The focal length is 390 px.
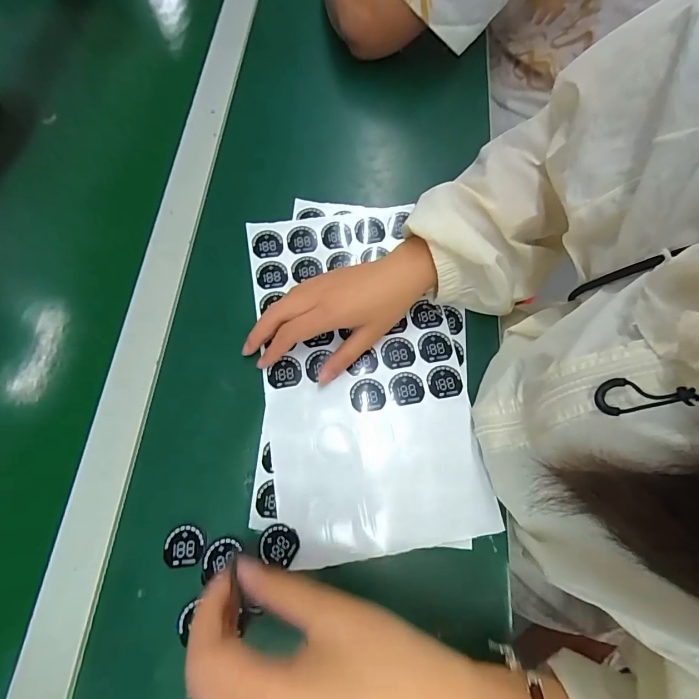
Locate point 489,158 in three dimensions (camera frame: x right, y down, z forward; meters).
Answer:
(0.125, -0.171, 0.353)

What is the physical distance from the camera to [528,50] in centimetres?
54.3

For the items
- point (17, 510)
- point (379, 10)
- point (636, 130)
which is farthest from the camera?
point (17, 510)

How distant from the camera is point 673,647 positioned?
17.2 cm

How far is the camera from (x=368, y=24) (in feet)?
1.45

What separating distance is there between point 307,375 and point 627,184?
266mm

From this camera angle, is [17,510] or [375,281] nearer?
[375,281]

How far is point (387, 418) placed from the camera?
0.33 metres

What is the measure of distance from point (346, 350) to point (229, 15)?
450 millimetres

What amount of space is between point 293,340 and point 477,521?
20.2 centimetres

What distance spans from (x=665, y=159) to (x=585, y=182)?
53 millimetres

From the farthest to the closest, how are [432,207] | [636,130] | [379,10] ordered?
[379,10] > [432,207] > [636,130]

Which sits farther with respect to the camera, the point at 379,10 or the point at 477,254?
the point at 379,10

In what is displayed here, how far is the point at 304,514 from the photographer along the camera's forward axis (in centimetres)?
29.9

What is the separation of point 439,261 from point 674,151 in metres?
0.15

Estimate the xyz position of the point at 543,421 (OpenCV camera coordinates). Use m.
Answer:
(0.119, 0.044, 0.240)

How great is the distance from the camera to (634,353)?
202 millimetres

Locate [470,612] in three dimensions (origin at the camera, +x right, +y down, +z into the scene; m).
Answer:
(0.089, 0.193, 0.285)

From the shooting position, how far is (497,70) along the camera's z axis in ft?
1.96

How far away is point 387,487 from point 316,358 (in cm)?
12.4

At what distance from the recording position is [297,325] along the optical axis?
322 millimetres

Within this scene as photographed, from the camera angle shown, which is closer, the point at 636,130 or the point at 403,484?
the point at 636,130

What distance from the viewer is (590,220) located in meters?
0.27
